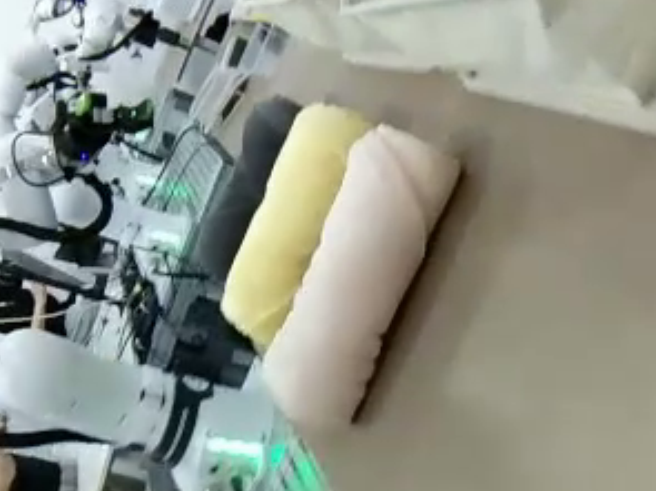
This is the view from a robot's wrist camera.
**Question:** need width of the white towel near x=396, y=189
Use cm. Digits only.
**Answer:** 6.6

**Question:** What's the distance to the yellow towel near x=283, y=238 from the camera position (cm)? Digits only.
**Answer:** 67.6

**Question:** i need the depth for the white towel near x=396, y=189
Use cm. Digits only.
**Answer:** 51.9

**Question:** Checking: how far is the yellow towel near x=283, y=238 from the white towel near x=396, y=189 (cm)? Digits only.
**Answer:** 18.7

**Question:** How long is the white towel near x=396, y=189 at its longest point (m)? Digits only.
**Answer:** 0.213

